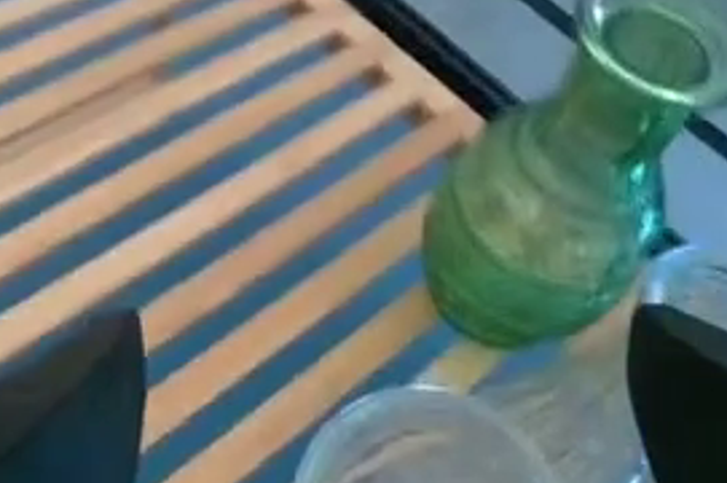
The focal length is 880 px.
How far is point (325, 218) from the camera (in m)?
0.346
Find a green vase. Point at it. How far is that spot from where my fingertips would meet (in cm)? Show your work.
Where the fingertips would meet: at (378, 362), depth ≈ 10.9 cm
Green vase: at (545, 221), depth ≈ 26.7 cm
Forward = object depth - fingertip depth = 26.7 - 10.9 = 15.8 cm
Right of the fingertips ≈ 6.7 cm
Down from the fingertips ≈ -1.6 cm
Distance = √(forward² + right² + down²) = √(15.8² + 6.7² + (-1.6)²) = 17.2 cm
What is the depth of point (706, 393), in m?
0.088
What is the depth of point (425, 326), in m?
0.322
